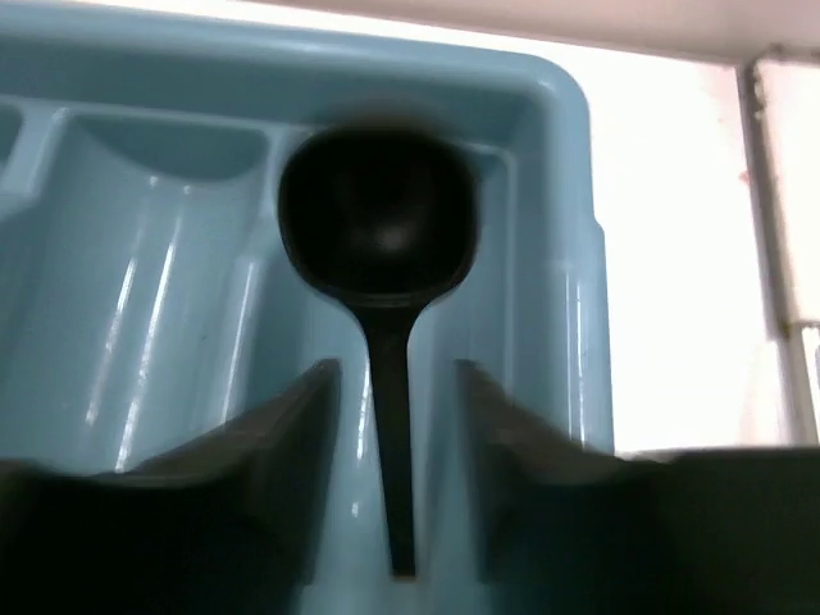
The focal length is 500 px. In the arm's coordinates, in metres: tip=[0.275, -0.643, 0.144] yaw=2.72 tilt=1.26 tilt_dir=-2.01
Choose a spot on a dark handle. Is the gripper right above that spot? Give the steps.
Dark handle: pixel (386, 342)
Where the gripper would land: (394, 369)
Error right in the image ≈ -0.003 m
Error up in the image ≈ -0.001 m
Image right, in the arm's axes = (cos(yaw), sin(yaw)) = (cos(2.72), sin(2.72)) = (-0.912, 0.409)
Image up, in the arm's axes = (-sin(yaw), cos(yaw)) = (-0.409, -0.912)
Move = error right × image right + error up × image up = -0.003 × (-0.912, 0.409) + (-0.001) × (-0.409, -0.912) = (0.003, 0.000) m
New position = tip + move = (0.275, -0.643) + (0.003, 0.000) = (0.278, -0.643) m
Length of the move = √(0.003² + 0.000²) = 0.003 m
Lined up (within 0.02 m)? 0.003 < 0.02, so yes
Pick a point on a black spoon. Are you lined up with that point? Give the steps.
Black spoon: pixel (379, 217)
Where the gripper would land: (394, 369)
Error right in the image ≈ -0.004 m
Error up in the image ≈ 0.023 m
Image right, in the arm's axes = (cos(yaw), sin(yaw)) = (cos(2.72), sin(2.72)) = (-0.912, 0.409)
Image up, in the arm's axes = (-sin(yaw), cos(yaw)) = (-0.409, -0.912)
Move = error right × image right + error up × image up = -0.004 × (-0.912, 0.409) + 0.023 × (-0.409, -0.912) = (-0.006, -0.023) m
New position = tip + move = (0.275, -0.643) + (-0.006, -0.023) = (0.269, -0.666) m
Length of the move = √((-0.006)² + (-0.023)²) = 0.024 m
Lined up (within 0.02 m)? 0.024 ≥ 0.02, so no
